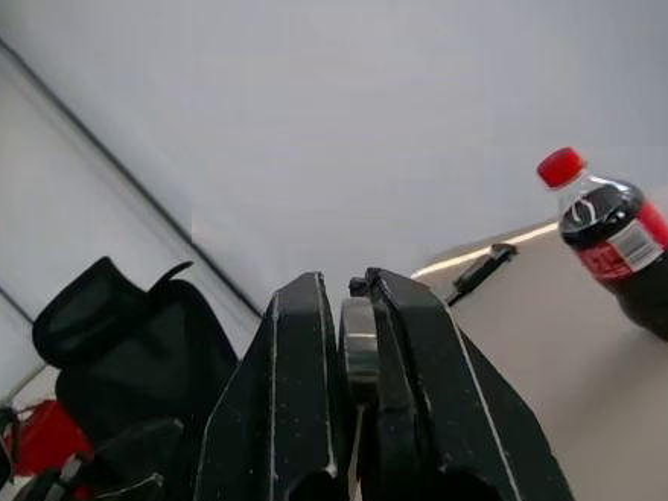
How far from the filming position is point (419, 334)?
0.248ft

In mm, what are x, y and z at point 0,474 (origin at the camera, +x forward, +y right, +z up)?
(309, -177, -119)

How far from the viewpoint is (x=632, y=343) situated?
470 millimetres

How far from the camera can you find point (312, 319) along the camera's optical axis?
0.079 metres

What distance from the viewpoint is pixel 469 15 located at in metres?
0.857

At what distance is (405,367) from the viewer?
72mm

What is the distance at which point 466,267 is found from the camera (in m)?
0.811

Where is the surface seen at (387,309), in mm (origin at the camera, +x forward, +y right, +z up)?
(84, 7, -8)

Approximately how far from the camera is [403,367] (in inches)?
2.84

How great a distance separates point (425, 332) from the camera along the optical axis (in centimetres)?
7.6

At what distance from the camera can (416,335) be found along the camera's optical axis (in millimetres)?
75

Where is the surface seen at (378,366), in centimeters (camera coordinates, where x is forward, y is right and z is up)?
(7.1, 0.5, -1.3)
